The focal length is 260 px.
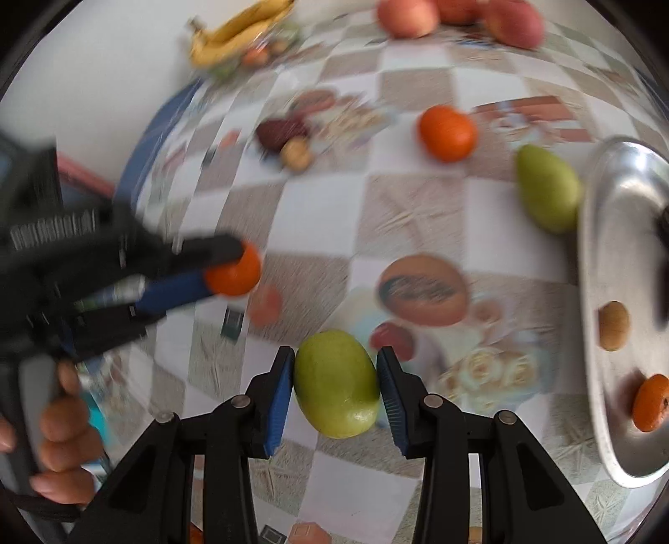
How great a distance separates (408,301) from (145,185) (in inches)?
17.05

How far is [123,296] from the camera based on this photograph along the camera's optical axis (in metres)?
0.272

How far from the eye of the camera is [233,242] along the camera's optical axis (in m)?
0.120

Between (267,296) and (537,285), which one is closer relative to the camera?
(537,285)

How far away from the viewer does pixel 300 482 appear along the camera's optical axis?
0.133m

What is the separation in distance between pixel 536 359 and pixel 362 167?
0.162 m

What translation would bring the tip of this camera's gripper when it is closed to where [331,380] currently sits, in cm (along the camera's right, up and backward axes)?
(-0.2, -0.1, 3.0)

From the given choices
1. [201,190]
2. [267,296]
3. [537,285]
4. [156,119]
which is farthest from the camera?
[156,119]

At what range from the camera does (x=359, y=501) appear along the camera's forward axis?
0.117m

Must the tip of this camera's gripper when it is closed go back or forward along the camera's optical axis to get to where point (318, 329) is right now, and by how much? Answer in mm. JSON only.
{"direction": "forward", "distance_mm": 22}

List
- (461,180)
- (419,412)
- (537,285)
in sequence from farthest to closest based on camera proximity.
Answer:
(461,180)
(537,285)
(419,412)

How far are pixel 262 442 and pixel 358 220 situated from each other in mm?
133

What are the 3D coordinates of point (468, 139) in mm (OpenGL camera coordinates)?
(77, 84, -114)

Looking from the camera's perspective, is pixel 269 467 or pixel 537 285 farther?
pixel 269 467

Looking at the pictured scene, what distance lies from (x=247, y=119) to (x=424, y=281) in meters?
0.254

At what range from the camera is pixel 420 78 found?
15.5 cm

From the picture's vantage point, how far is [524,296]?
0.110 metres

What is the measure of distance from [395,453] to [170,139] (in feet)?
1.677

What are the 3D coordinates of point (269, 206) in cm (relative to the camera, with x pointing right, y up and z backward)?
(-5.0, 6.3, -18.8)

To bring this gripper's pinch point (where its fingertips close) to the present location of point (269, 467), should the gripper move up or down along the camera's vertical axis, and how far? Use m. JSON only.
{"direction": "down", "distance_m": 0.089}

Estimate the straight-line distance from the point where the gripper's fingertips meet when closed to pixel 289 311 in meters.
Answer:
0.048

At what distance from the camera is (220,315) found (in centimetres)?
18.4

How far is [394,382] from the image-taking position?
0.087m

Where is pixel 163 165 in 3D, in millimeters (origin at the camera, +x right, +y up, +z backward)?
(-261, 187, -298)

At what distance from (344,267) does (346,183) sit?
2.37 inches

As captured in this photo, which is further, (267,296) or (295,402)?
(267,296)

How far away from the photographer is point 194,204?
234mm
